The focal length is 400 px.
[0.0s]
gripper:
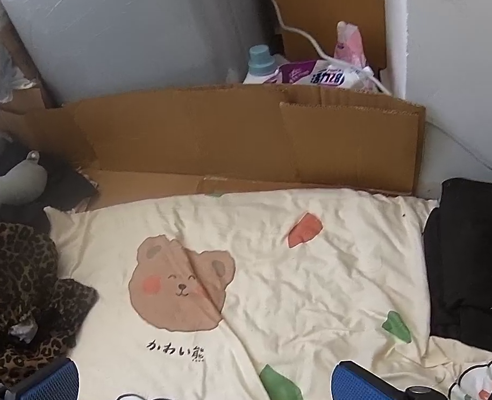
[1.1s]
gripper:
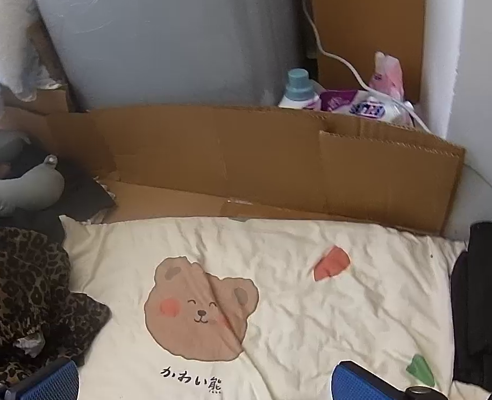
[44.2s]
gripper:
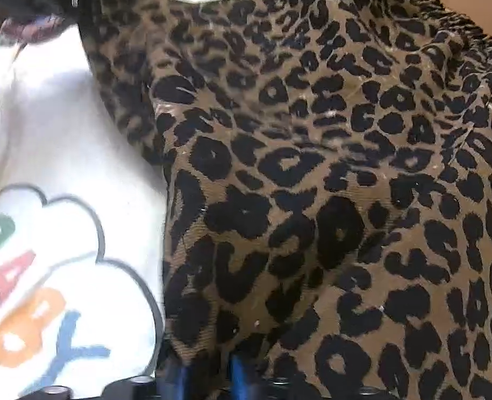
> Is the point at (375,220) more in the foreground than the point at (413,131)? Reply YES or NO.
YES.
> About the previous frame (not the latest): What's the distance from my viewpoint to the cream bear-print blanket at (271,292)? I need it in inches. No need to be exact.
26 in.
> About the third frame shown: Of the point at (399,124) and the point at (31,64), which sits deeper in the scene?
The point at (31,64).
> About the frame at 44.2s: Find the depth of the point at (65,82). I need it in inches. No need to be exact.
14 in.
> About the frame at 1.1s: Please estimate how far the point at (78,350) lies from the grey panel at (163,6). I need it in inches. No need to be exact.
25 in.
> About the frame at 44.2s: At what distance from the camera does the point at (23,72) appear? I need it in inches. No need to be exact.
14 in.
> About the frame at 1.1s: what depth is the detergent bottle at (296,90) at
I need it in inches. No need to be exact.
30 in.
